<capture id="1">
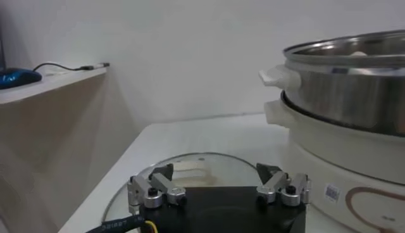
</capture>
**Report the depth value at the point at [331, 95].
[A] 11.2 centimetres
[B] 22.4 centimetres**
B

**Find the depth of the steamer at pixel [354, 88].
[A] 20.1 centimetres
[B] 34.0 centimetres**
A

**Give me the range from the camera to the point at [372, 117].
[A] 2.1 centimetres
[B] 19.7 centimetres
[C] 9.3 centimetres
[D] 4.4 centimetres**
B

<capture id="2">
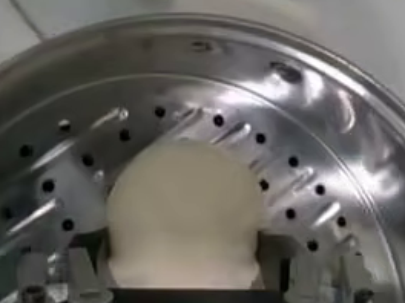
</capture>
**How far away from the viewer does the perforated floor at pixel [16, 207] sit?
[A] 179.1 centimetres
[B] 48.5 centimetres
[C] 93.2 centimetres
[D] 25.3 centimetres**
D

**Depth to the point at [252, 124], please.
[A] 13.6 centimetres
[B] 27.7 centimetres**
B

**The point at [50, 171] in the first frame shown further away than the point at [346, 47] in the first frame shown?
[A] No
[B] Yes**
B

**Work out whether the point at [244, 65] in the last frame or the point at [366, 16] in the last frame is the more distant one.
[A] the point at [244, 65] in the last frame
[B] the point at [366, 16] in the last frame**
B

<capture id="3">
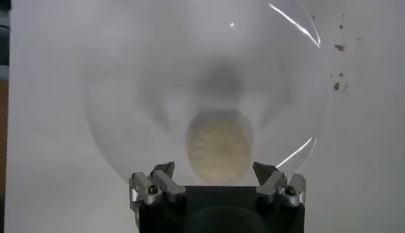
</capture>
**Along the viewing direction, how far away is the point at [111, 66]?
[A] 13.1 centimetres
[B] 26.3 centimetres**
B

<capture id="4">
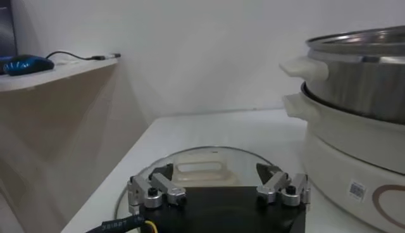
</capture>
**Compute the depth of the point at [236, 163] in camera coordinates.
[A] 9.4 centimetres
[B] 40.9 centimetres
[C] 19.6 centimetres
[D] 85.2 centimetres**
B

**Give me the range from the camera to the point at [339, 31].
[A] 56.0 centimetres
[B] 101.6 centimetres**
A

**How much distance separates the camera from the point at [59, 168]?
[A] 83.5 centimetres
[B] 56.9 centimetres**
A

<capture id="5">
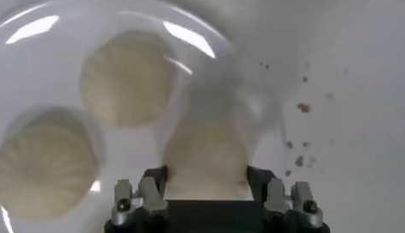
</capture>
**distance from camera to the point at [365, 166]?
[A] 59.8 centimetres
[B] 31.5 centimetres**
B

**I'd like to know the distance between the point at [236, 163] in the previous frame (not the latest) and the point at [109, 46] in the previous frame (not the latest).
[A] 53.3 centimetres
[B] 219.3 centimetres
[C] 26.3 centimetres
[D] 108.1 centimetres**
A

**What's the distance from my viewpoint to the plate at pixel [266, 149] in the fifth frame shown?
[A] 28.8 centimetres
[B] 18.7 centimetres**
A

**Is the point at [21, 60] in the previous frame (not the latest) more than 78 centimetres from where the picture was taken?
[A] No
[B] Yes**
A

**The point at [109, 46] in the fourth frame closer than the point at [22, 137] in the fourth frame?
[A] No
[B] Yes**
B

